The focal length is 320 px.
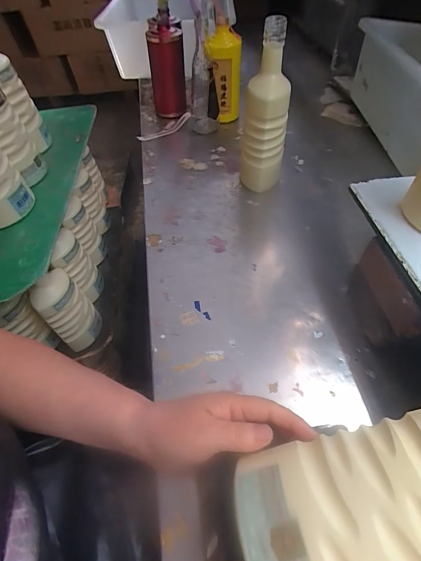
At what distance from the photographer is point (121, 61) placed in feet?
2.502

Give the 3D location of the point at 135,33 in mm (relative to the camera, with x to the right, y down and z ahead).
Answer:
(-151, -495, 633)

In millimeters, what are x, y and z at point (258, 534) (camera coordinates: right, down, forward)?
(31, 167, 208)

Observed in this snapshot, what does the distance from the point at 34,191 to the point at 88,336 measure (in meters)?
0.309

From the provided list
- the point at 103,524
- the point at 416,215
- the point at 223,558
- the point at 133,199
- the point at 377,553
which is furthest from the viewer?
the point at 133,199

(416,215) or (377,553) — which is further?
(416,215)

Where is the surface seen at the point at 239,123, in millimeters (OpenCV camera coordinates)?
(70, -383, 768)

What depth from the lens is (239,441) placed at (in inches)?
10.12

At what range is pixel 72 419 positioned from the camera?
30.0 cm

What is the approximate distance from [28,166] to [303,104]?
1.969 ft

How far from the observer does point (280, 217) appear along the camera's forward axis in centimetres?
56.8

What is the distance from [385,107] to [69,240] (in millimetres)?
683

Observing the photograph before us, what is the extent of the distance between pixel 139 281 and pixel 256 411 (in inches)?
35.79

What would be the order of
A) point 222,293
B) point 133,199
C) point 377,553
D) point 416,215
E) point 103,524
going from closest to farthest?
point 377,553
point 103,524
point 416,215
point 222,293
point 133,199

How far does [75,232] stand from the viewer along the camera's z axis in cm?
68.9

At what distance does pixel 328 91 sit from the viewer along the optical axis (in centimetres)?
80.6

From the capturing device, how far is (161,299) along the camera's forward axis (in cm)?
46.6

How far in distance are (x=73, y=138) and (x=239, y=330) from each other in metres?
0.565

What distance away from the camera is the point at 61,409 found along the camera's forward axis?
0.301 metres

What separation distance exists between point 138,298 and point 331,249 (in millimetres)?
744

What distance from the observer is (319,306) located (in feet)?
1.507

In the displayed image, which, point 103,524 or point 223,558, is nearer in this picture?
point 223,558
